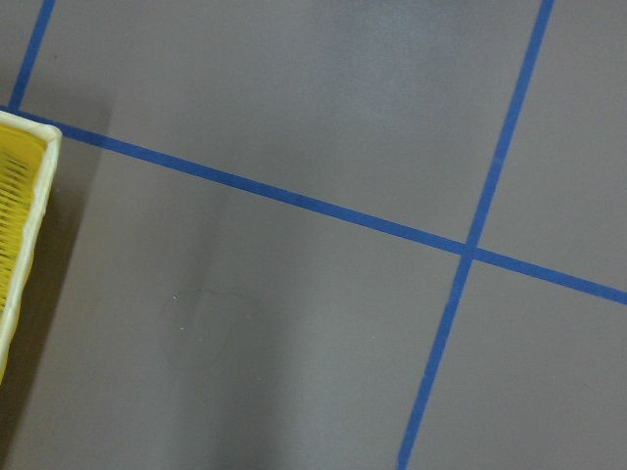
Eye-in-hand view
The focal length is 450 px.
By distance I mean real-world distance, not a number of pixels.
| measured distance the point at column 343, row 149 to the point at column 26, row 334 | 30.5 cm. |
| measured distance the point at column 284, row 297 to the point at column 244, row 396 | 8.9 cm. |
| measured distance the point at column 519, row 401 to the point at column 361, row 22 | 34.3 cm. |
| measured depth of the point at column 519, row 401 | 37.6 cm. |
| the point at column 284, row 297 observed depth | 37.6 cm. |
